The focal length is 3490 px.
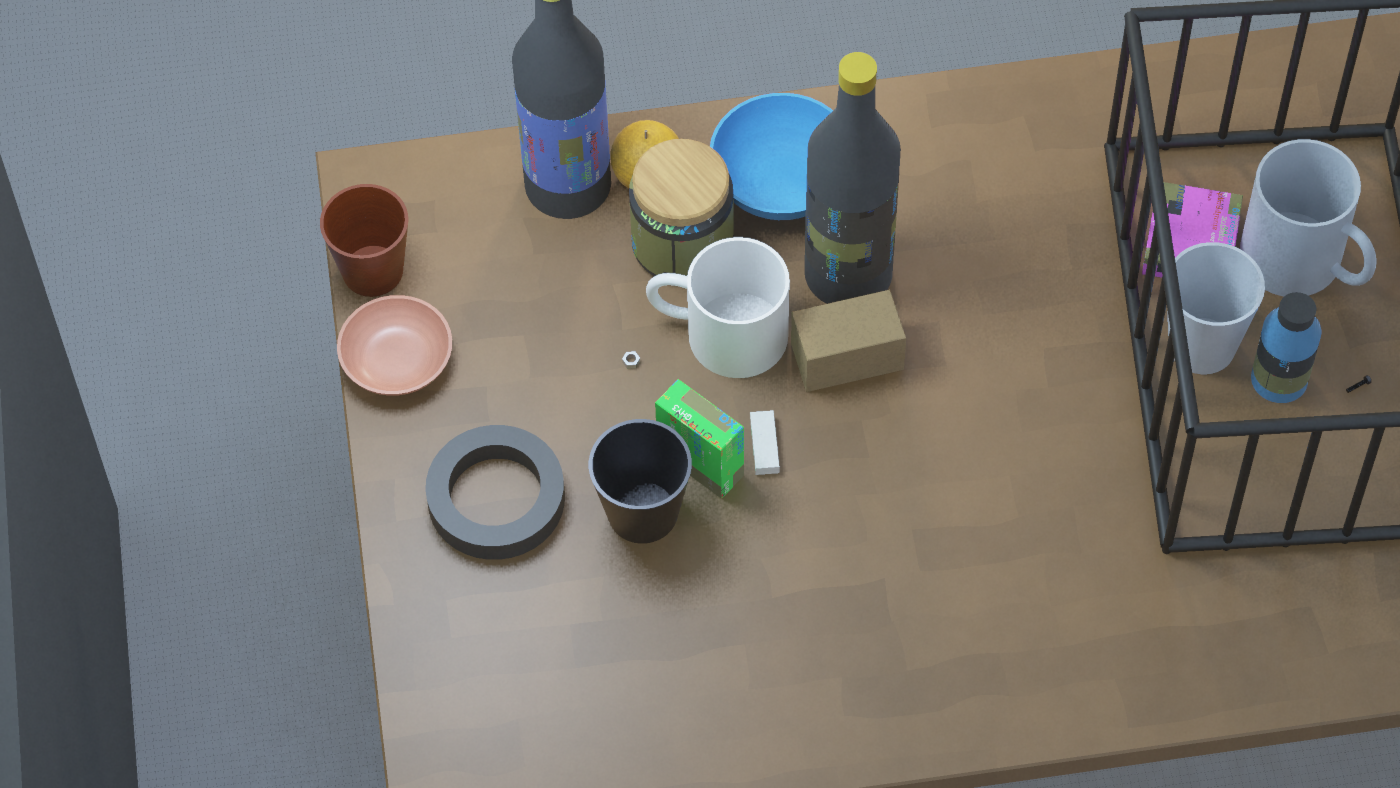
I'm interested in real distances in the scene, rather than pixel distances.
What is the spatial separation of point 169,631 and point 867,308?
95.1 centimetres

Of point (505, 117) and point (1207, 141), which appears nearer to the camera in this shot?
point (1207, 141)

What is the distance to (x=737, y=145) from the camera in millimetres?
3045

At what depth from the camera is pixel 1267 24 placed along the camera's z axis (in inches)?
152.42

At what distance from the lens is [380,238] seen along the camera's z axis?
9.857ft

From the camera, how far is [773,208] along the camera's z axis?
302.7 cm

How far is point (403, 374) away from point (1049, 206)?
22.80 inches

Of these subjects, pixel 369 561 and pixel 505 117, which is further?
pixel 505 117

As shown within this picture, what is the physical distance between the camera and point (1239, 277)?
2.907 m

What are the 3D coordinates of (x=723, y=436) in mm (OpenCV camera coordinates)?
(19, 34, 2824)

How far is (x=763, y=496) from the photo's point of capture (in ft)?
9.482

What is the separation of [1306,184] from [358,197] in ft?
2.652

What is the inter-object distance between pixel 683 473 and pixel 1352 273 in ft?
1.976

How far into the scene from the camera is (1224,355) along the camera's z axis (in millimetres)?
2914

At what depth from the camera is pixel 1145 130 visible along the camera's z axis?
2823mm

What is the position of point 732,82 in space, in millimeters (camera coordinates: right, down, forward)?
(36, -343, 3841)

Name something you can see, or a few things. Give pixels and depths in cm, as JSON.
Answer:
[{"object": "cup", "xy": [366, 237], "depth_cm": 300.4}, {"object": "mug", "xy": [1305, 218], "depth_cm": 301.6}]
